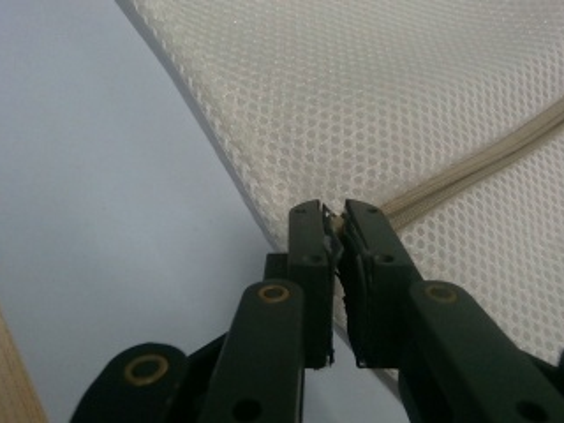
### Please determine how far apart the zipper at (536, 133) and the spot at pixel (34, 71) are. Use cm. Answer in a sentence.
The straight-line distance between the zipper at (536, 133) and the spot at pixel (34, 71) is 19.0 centimeters.

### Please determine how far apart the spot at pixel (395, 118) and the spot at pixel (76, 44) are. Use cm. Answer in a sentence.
The straight-line distance between the spot at pixel (395, 118) and the spot at pixel (76, 44) is 12.1 centimeters.

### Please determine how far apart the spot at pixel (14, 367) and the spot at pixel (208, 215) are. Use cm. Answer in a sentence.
The straight-line distance between the spot at pixel (14, 367) and the spot at pixel (208, 215) is 6.7 centimeters.

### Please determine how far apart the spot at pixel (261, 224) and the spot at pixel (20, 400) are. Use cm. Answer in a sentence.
The straight-line distance between the spot at pixel (261, 224) and the spot at pixel (20, 400) is 8.2 centimeters.

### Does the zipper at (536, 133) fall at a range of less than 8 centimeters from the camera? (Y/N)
N.

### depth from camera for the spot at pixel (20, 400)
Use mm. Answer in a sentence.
In camera coordinates, the spot at pixel (20, 400) has a depth of 106 millimeters.

